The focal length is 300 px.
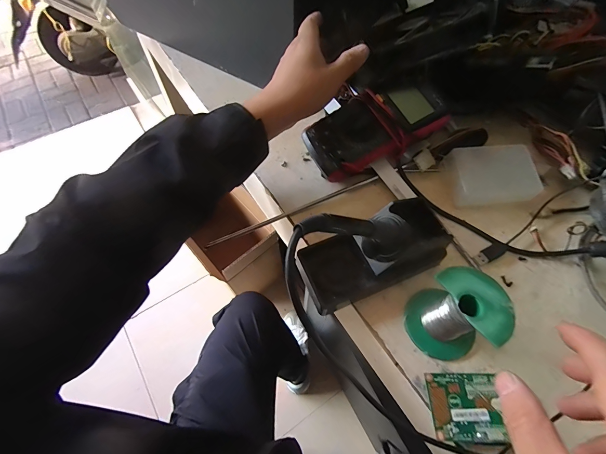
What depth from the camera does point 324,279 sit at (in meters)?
0.326

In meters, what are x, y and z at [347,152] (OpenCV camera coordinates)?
(0.054, -0.089, 0.364)

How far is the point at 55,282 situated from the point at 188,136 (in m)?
0.155

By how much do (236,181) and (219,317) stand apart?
0.405 metres

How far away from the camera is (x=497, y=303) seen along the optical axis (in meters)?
0.255

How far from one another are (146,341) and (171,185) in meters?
0.952

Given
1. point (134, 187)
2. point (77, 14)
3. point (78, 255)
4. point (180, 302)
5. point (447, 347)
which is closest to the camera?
point (78, 255)

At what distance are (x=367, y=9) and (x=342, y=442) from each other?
104.7cm

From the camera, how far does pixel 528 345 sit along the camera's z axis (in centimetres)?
30.8

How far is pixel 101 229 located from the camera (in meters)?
0.255

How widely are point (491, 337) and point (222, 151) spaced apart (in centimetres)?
28.2

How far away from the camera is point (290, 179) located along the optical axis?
1.315 feet

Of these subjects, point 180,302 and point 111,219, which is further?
point 180,302

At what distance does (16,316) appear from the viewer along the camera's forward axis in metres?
0.206

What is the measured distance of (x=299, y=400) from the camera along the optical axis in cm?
92.5

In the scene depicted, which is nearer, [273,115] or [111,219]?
[111,219]

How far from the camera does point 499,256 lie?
1.118ft

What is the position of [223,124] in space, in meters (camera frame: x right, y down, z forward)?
(-0.075, -0.097, 0.285)

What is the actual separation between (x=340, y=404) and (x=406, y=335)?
0.764 metres

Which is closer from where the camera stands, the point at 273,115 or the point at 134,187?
the point at 134,187

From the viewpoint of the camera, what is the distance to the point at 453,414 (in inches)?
10.32

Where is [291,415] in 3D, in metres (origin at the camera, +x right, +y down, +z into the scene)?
(-0.033, 0.561, 0.900)

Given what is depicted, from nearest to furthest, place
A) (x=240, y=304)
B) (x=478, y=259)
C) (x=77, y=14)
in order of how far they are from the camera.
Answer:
(x=478, y=259)
(x=240, y=304)
(x=77, y=14)
